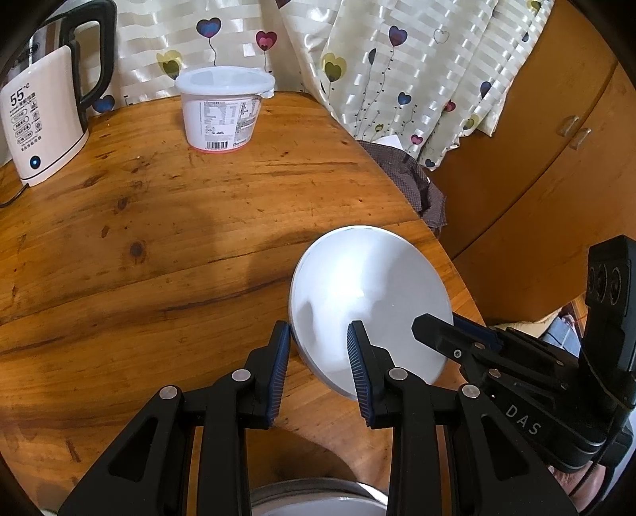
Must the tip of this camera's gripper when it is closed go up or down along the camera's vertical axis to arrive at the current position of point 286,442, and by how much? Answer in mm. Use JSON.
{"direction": "down", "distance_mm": 85}

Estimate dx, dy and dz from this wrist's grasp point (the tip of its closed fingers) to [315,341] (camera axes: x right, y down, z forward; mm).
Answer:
(0, 11, 12)

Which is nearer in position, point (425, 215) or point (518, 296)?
point (425, 215)

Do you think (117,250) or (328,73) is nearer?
(117,250)

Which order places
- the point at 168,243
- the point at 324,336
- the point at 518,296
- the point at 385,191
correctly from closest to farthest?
the point at 324,336 < the point at 168,243 < the point at 385,191 < the point at 518,296

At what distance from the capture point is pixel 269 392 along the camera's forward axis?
0.072m

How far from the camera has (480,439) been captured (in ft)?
0.138

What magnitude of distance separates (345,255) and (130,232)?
0.190 meters

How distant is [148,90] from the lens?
0.275m

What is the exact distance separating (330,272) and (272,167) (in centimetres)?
17.0

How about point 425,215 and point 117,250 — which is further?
point 425,215

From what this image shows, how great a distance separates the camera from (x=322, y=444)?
5.44 inches

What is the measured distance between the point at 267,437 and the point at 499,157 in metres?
0.933

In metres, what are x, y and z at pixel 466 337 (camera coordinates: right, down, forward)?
(0.087, 0.042, 0.118)

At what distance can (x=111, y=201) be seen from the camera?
0.589 ft

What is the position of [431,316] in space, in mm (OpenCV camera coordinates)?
(71, 31, 137)

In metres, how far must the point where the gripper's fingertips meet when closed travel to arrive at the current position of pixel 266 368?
0.051

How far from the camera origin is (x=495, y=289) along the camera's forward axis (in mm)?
755

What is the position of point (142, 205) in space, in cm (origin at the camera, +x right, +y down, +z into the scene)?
(-16.9, -5.9, 18.9)

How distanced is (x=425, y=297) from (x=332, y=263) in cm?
7.2

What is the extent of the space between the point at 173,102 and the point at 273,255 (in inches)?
14.40

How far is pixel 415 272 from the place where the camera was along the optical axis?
0.541ft

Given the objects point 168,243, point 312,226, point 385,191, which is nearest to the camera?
point 168,243

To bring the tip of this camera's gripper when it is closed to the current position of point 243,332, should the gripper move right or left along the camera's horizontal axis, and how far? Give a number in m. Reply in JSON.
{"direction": "left", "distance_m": 0.052}

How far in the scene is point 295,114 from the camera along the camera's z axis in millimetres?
362

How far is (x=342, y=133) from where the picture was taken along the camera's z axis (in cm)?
36.3
